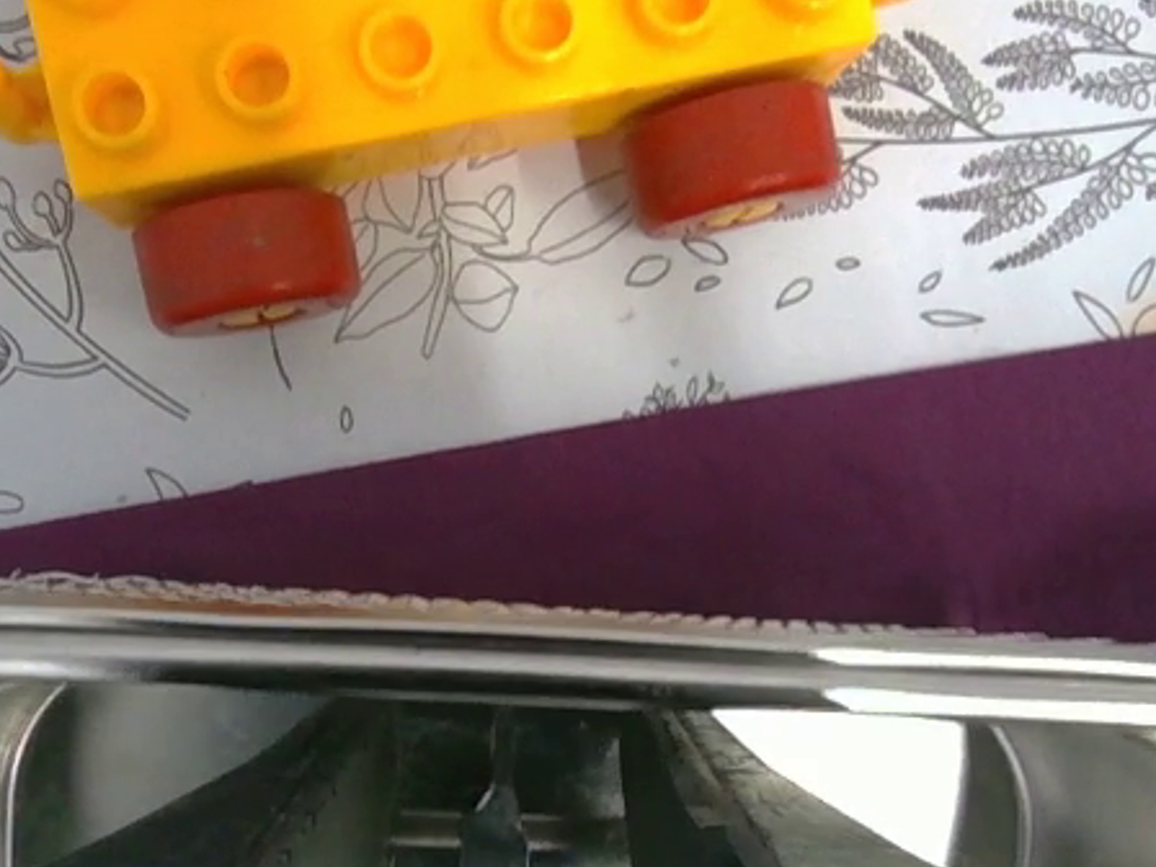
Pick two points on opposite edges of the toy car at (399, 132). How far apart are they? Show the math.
True size ≈ 10.0 cm
Edge pixels: (1, 132), (832, 132)
Size in the image = 832 − 1 = 831 px
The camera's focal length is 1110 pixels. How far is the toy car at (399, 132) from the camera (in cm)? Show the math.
Distance from the camera = focal length × true size / size in the image = 1110 × 10.0 / 831 = 13.4 cm
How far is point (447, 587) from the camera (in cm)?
15.8
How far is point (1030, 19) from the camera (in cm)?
15.7
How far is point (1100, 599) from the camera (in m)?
0.165
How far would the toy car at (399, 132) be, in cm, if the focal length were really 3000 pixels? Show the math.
Distance from the camera = focal length × true size / size in the image = 3000 × 10.0 / 831 = 36.1 cm
